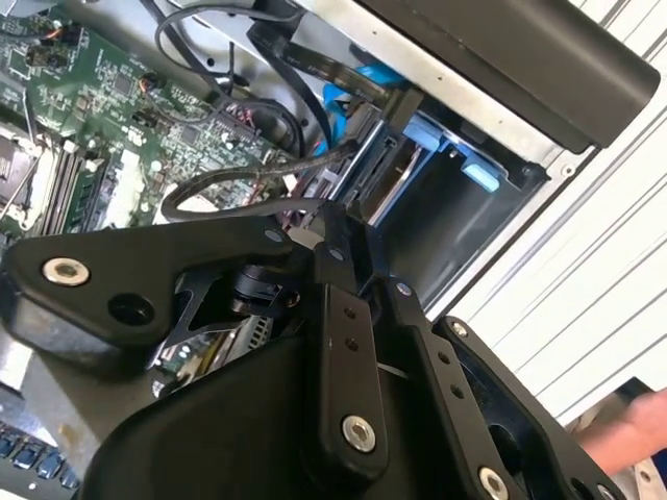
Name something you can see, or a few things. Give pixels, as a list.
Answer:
- disk wire (241, 177)

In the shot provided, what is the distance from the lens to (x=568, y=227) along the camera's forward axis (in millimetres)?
341

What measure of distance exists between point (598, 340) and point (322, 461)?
0.416 meters

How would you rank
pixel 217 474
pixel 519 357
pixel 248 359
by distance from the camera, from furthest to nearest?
pixel 519 357 > pixel 248 359 > pixel 217 474

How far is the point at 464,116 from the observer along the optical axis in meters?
0.152

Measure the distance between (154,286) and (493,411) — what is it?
84 mm

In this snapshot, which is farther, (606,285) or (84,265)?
(606,285)

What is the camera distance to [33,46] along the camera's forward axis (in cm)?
29.9

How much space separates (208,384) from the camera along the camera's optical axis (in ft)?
0.229

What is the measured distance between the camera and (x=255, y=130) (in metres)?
0.310

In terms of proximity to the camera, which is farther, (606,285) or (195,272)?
(606,285)

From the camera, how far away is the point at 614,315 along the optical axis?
0.372 meters

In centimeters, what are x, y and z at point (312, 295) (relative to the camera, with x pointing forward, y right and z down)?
(10.0, -0.5, 1.1)

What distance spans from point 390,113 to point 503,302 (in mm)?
298

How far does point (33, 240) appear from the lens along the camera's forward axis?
0.071 meters

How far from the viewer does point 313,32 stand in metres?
0.205

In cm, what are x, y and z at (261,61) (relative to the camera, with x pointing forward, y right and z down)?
(29.9, -5.2, -13.6)
